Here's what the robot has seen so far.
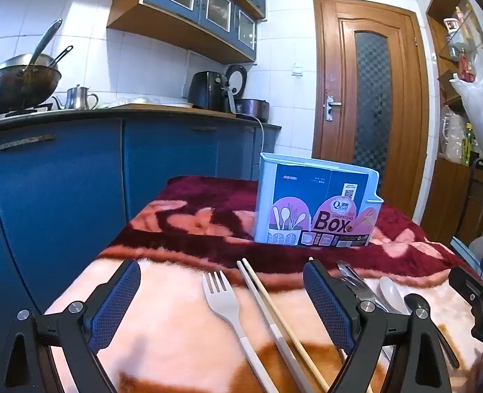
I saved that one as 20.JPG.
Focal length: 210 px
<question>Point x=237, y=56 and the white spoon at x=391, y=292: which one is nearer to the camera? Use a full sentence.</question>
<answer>Of point x=237, y=56 and the white spoon at x=391, y=292, the one in front from the camera's view is the white spoon at x=391, y=292.</answer>
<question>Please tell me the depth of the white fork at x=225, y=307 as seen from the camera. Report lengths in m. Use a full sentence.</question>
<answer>The white fork at x=225, y=307 lies at roughly 0.165 m from the camera.</answer>
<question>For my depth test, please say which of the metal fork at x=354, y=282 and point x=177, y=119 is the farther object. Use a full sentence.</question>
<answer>Between the metal fork at x=354, y=282 and point x=177, y=119, the greater distance from the camera belongs to point x=177, y=119.</answer>
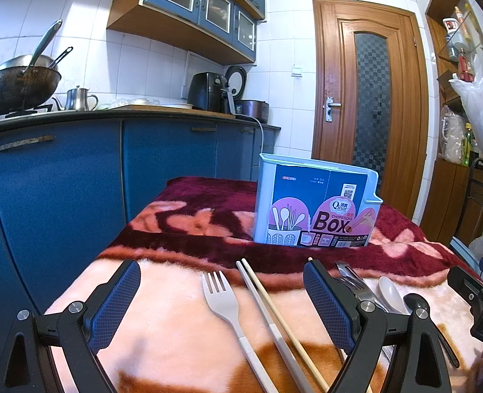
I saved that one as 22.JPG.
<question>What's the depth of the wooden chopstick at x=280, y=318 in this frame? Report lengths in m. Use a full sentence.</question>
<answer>The wooden chopstick at x=280, y=318 sits 0.154 m from the camera.</answer>
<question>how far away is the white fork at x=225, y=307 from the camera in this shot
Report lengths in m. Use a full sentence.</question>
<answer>In camera coordinates, the white fork at x=225, y=307 has a depth of 0.165 m.</answer>
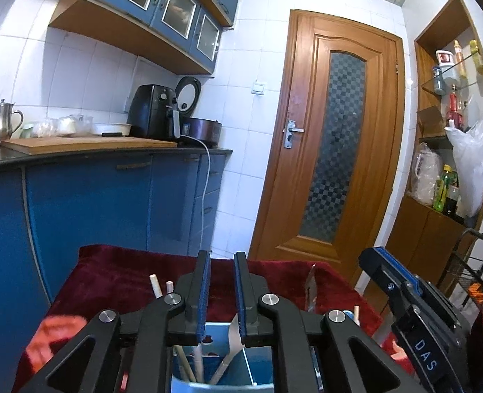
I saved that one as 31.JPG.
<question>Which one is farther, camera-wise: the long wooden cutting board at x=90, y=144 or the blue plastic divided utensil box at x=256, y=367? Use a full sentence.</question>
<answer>Ranking the long wooden cutting board at x=90, y=144 and the blue plastic divided utensil box at x=256, y=367 by depth, the farther comes out as the long wooden cutting board.</answer>
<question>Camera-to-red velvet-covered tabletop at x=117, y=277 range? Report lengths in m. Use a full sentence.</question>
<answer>The red velvet-covered tabletop at x=117, y=277 is at a depth of 0.313 m.</answer>
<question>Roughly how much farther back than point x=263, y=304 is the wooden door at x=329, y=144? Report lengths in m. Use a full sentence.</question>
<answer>The range offset of the wooden door at x=329, y=144 beyond point x=263, y=304 is 1.182 m.</answer>
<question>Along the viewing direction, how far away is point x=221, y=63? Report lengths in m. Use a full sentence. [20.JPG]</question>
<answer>Point x=221, y=63 is at a depth of 1.547 m.</answer>
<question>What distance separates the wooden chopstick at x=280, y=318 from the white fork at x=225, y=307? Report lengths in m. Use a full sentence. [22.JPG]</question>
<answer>The 3D distance between the wooden chopstick at x=280, y=318 and the white fork at x=225, y=307 comes to 0.048 m.</answer>
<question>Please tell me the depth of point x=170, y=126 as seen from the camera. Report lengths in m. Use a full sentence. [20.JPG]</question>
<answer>Point x=170, y=126 lies at roughly 0.674 m from the camera.</answer>
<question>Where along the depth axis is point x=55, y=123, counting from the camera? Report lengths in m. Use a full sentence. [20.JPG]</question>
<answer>The camera is separated from point x=55, y=123 by 0.332 m.</answer>
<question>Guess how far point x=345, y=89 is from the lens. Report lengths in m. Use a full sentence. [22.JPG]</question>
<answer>The distance from the camera to point x=345, y=89 is 1.238 m.</answer>
